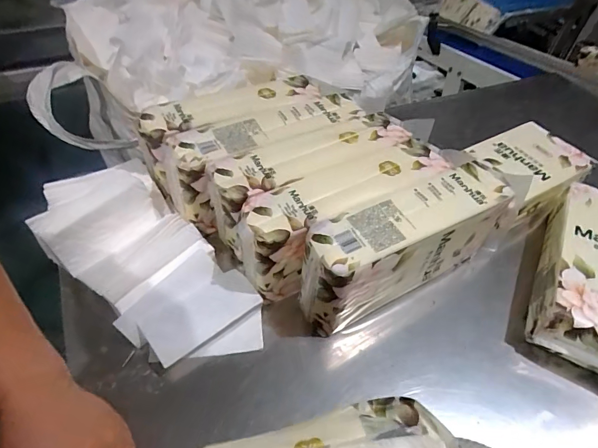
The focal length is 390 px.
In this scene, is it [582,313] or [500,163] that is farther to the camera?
[500,163]

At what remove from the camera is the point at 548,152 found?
710 mm

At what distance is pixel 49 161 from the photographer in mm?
2019

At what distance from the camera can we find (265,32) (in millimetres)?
937

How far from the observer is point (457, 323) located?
0.613m

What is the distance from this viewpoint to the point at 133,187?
0.600 metres

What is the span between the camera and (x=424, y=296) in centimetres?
64.5

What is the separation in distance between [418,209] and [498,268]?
27.6 centimetres

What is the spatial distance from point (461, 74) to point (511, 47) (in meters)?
0.203

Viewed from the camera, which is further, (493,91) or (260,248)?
(493,91)

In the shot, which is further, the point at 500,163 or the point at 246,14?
the point at 246,14

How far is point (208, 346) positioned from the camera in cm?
55.4

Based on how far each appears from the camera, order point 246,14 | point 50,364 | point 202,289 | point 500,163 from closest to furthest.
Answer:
point 50,364
point 202,289
point 500,163
point 246,14

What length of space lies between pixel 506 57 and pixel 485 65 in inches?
3.24

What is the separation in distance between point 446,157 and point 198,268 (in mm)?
421

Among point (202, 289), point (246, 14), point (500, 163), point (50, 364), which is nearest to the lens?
point (50, 364)

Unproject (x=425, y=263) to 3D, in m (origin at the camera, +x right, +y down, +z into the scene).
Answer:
(0.187, 0.059, 0.565)

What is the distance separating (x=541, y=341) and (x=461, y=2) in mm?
1390

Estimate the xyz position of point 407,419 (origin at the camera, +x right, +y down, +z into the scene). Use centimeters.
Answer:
(9.5, 17.1, 33.6)

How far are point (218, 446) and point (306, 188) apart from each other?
331mm

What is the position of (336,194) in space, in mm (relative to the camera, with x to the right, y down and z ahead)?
(53, -42, 544)

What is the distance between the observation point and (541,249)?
0.644m

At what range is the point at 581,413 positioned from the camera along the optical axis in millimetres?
504
